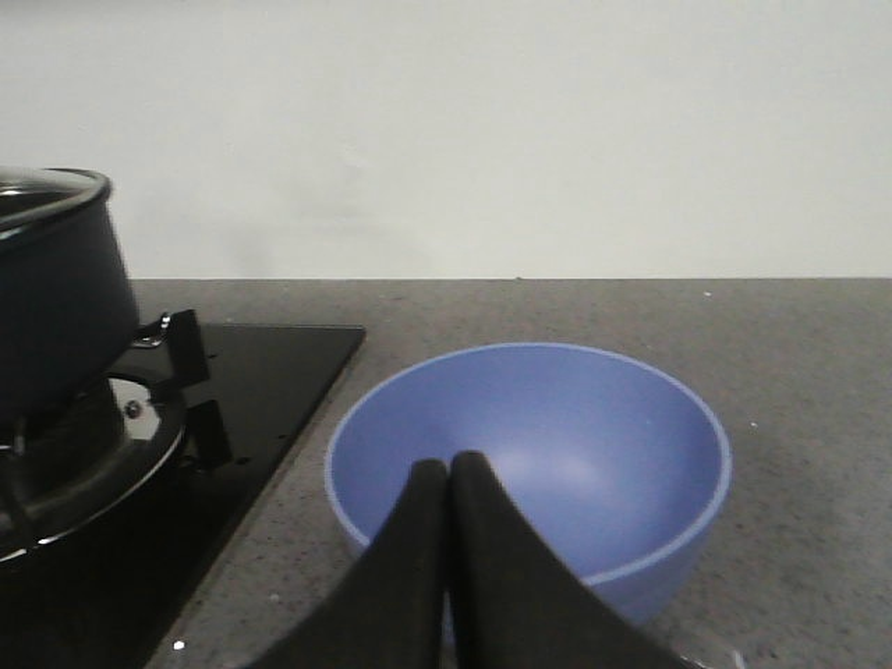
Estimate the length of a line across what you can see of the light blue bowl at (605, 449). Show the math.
Real span ≈ 14.6 cm
Opposite edges: (346, 416), (716, 512)
Apparent span = √((716 - 346)² + (512 - 416)²) = 382 px
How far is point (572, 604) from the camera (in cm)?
7.1
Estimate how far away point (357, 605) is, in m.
0.07
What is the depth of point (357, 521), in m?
0.27
